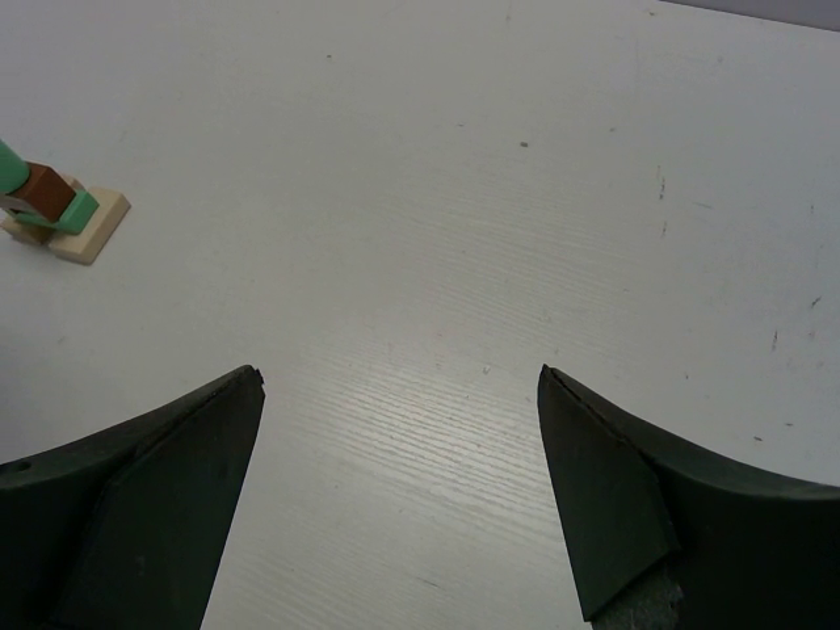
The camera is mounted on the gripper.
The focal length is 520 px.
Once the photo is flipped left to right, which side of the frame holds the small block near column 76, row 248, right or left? right
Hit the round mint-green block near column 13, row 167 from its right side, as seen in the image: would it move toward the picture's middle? no
